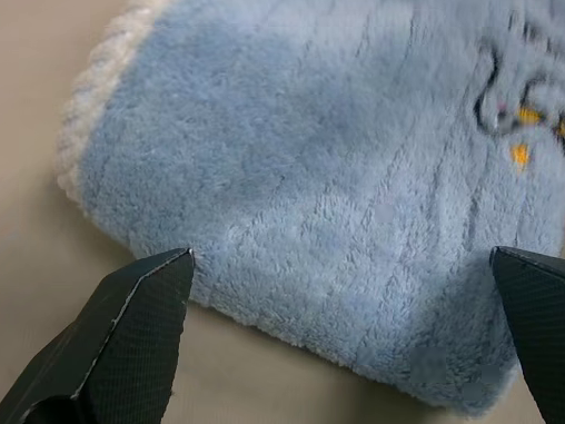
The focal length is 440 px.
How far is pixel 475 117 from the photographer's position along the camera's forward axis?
4.59 inches

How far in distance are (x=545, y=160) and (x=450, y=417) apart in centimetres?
7.1

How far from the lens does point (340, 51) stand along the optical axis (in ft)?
0.41

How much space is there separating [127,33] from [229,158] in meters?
0.04

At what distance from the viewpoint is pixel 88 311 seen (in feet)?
0.23

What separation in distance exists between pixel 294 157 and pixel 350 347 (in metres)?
0.05

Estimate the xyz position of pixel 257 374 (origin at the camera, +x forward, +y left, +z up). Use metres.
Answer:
(0.105, 0.006, -0.039)

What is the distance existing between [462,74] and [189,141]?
0.256ft

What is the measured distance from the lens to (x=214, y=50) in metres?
0.11

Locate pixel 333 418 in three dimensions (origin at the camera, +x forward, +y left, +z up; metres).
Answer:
(0.100, -0.012, -0.048)

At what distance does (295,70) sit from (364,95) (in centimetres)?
2.0

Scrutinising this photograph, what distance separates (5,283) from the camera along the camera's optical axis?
0.390ft

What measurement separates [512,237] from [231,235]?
66 mm

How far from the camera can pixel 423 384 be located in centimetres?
9.4

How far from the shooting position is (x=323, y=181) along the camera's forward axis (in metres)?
0.11

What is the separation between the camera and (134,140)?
102 mm

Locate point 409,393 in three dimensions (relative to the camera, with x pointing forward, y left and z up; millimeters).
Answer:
(98, -29, -42)

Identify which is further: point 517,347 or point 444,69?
point 444,69

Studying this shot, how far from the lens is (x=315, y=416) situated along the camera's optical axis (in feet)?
0.33
